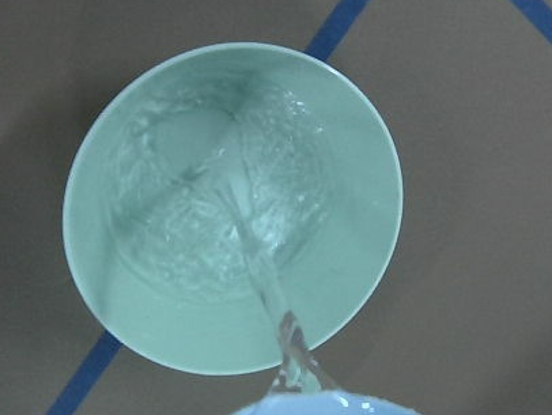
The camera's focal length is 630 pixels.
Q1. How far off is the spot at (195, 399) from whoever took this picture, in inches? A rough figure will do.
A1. 11

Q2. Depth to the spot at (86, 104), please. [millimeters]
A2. 235

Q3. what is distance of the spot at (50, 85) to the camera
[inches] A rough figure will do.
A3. 9

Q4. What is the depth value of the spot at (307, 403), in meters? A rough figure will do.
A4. 0.15

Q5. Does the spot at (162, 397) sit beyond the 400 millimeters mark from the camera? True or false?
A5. false

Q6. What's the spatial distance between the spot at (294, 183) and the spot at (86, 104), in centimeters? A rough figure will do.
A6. 9

